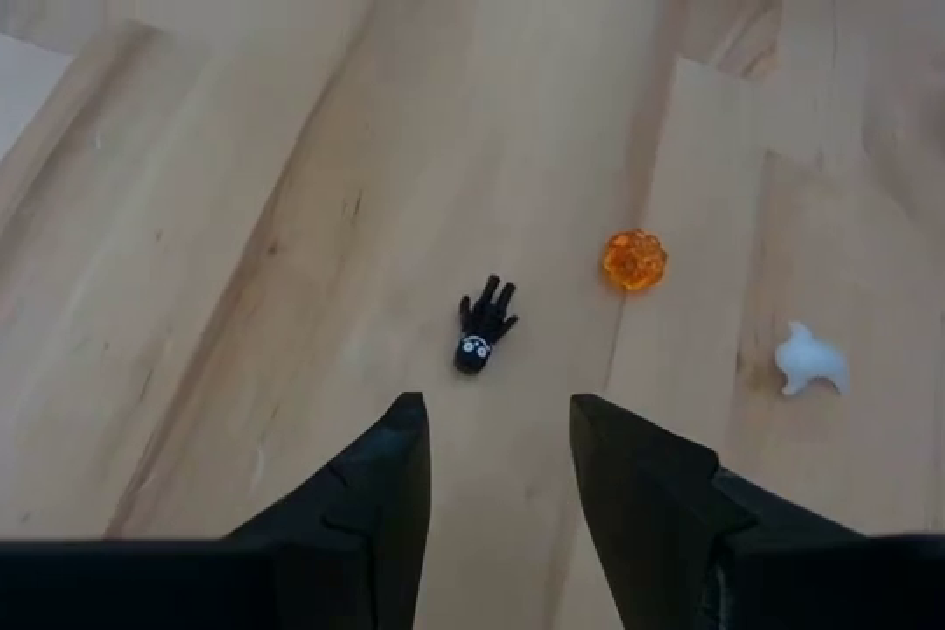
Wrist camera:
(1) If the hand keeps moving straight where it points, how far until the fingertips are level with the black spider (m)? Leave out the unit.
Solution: 0.091
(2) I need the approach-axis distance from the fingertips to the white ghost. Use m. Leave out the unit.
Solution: 0.097
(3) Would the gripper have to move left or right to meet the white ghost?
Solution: right
